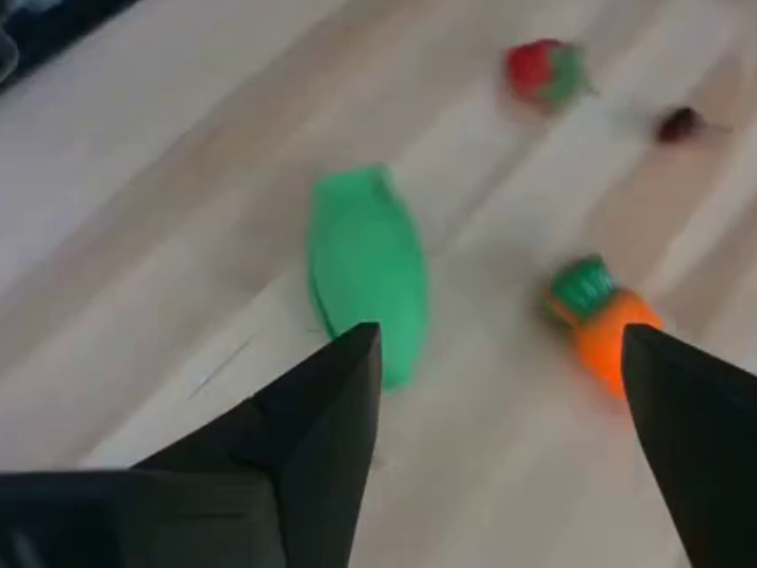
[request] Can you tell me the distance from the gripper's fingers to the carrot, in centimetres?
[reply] Roughly 14.0 centimeters
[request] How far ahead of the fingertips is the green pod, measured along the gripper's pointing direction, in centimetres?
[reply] Roughly 11.0 centimeters
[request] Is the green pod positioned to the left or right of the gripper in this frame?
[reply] Left
